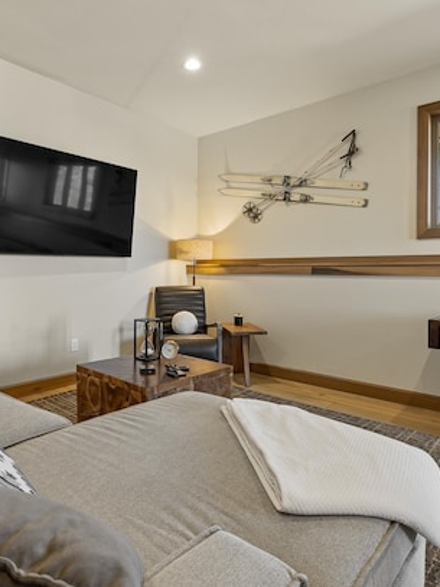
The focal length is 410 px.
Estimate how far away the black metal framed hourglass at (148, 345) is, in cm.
271.9
